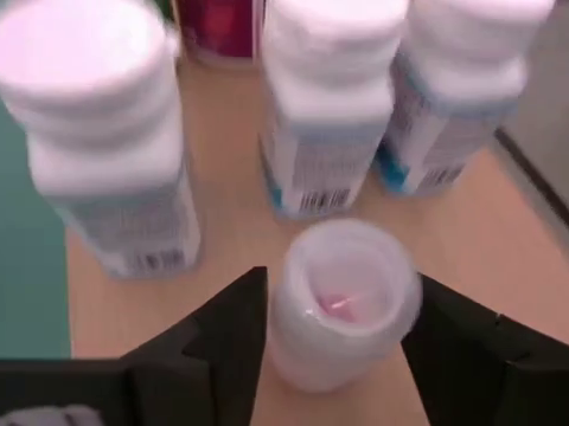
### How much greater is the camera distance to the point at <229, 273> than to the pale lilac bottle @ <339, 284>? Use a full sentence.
The difference in camera distance, the point at <229, 273> minus the pale lilac bottle @ <339, 284>, is 0.06 metres.

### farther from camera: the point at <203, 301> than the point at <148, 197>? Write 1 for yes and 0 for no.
1

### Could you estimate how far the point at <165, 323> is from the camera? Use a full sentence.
The point at <165, 323> appears at a camera distance of 0.14 metres.

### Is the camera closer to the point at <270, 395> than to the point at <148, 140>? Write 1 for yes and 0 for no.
0

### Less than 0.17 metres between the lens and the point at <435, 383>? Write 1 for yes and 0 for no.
1

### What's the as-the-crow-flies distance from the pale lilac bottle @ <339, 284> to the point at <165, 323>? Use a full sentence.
The distance separating the pale lilac bottle @ <339, 284> and the point at <165, 323> is roughly 0.08 metres.

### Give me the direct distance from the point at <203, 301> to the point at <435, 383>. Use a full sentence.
The actual distance between the point at <203, 301> and the point at <435, 383> is close to 0.09 metres.

